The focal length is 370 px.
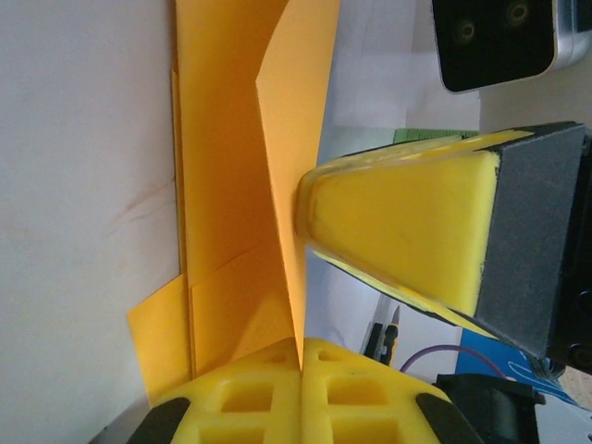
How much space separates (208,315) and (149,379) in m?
0.019

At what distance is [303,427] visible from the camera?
0.056 m

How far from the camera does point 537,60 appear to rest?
11.4 centimetres

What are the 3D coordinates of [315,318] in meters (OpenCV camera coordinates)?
(0.010, 0.052, 0.194)

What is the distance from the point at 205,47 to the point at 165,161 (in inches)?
0.92

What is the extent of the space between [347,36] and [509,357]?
0.617 metres

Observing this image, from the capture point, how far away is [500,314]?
8.0cm

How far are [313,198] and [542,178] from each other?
5.2 centimetres

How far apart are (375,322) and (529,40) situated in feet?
1.226

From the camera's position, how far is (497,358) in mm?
600

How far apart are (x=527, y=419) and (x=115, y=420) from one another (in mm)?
347

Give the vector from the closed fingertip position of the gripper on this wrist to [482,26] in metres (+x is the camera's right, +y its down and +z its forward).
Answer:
(0.061, -0.101, 0.028)

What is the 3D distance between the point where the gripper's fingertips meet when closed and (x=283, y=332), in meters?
0.011

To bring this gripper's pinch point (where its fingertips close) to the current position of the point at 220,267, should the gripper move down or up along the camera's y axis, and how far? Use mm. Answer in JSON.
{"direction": "up", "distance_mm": 24}

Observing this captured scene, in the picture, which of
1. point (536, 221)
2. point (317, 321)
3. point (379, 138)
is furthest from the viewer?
point (379, 138)

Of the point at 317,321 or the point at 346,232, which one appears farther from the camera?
the point at 317,321

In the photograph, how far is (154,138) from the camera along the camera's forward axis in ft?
0.210

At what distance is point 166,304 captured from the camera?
7.2cm

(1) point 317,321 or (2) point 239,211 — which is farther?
(1) point 317,321

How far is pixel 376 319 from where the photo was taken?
44.3 cm

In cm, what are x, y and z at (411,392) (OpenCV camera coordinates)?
(2.0, 3.0, 6.4)

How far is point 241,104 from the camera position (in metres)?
0.079

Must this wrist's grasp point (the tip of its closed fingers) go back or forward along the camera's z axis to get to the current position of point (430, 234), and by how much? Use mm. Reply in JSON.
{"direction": "back", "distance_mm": 19}

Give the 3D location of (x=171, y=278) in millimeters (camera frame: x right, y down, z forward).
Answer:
(-25, 12, 73)

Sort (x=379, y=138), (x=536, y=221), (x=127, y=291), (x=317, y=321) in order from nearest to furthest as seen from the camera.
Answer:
1. (x=127, y=291)
2. (x=536, y=221)
3. (x=317, y=321)
4. (x=379, y=138)

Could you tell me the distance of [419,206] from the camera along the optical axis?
75mm
